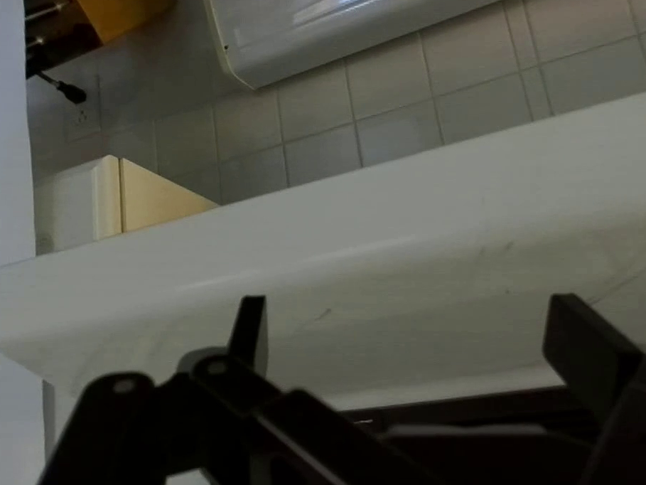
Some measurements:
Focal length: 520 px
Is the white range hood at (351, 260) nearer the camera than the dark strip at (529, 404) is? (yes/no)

Yes

